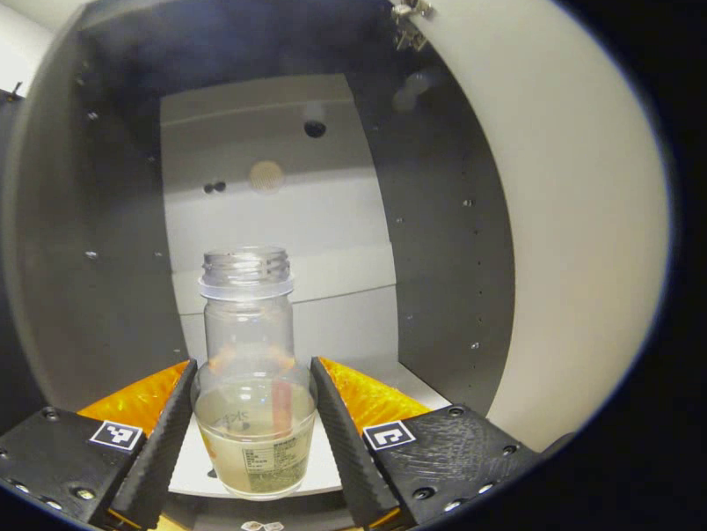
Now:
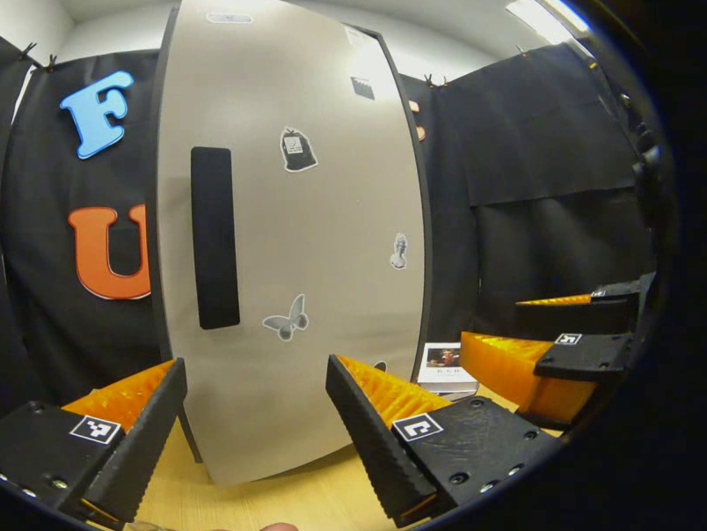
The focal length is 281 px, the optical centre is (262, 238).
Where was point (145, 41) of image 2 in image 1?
hidden
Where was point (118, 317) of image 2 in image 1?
hidden
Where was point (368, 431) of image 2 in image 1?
on the gripper
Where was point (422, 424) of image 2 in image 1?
on the gripper
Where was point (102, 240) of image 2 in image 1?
hidden
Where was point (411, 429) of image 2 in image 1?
on the gripper
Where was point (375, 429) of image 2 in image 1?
on the gripper
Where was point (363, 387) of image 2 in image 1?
on the gripper
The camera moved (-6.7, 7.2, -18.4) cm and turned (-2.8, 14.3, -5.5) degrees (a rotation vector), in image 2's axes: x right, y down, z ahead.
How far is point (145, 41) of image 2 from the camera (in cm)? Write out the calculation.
Match in image 1: hidden, so can't triangulate
Depth by eye ≈ 73.5 cm
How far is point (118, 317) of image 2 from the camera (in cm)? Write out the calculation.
Match in image 1: hidden, so can't triangulate
Depth by eye ≈ 64.9 cm
